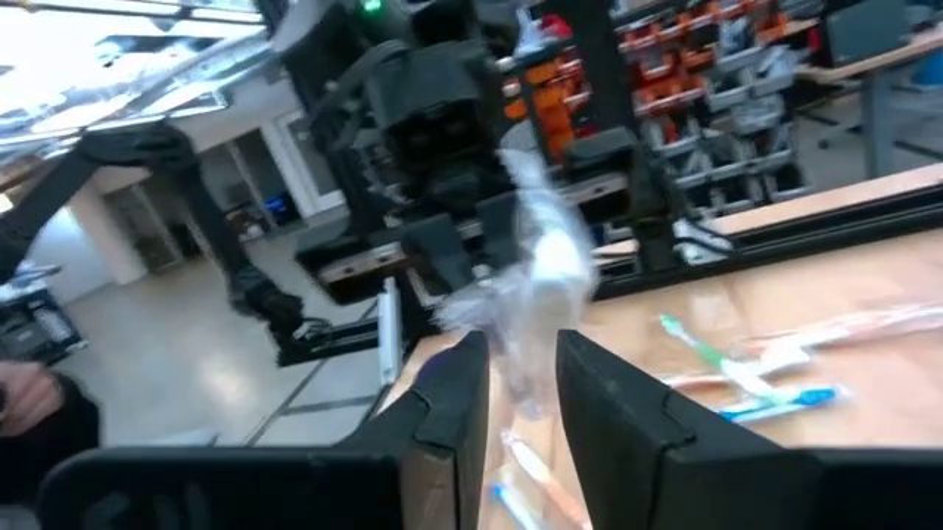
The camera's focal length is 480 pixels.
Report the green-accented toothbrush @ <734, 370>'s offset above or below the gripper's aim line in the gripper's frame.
17.8 centimetres down.

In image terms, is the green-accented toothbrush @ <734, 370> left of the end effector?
No

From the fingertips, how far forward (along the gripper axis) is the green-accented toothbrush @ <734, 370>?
26.5 centimetres forward.

